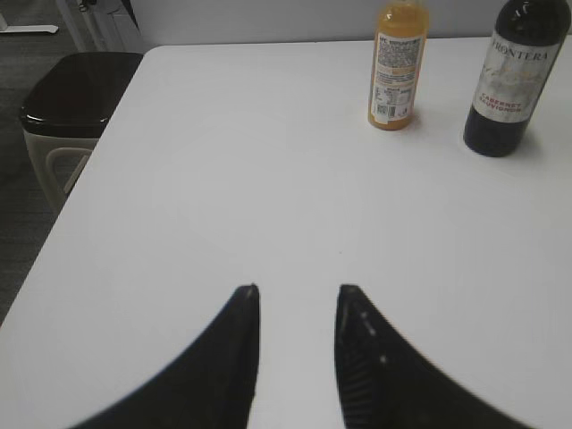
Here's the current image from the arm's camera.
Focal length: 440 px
For a straight-on approach to the bottle at (531,29), shift the end effector 19 cm to the right and 8 cm up.
Moving straight along its axis, the tool tip reaches the level of the bottle at (531,29) after 27 cm.
